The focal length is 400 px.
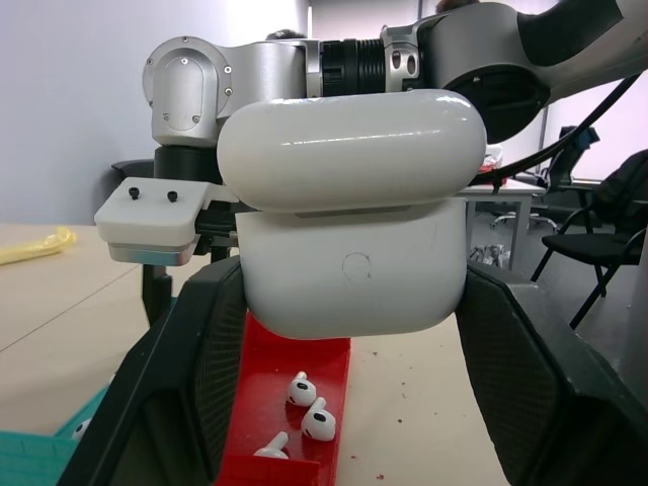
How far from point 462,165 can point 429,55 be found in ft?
0.654

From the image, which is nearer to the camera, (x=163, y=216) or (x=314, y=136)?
(x=314, y=136)

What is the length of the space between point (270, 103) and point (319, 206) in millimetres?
24

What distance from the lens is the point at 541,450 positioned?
6.2cm

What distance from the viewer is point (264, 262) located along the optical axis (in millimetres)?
88

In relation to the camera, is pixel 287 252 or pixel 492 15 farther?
pixel 492 15

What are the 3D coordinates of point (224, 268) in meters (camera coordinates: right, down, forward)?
(-0.022, 0.005, 0.091)

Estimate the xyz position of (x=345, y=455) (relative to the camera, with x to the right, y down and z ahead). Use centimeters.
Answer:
(1.3, 12.0, 22.7)

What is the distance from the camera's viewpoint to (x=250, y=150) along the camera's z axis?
7.6 cm

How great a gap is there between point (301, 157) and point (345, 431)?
216mm

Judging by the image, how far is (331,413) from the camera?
25.0cm

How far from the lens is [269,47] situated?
22.4 cm

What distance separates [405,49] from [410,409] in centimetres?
23.0

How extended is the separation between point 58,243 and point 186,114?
0.490m

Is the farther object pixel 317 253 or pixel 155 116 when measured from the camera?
pixel 155 116

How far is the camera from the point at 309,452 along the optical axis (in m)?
0.217

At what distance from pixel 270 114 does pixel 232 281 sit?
0.036 meters

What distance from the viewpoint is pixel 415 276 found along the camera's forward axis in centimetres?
8.4

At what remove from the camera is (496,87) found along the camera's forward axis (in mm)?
235

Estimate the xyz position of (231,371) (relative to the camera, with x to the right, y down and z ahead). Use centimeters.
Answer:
(-1.9, 2.6, 8.1)

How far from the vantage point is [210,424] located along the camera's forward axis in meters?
0.067
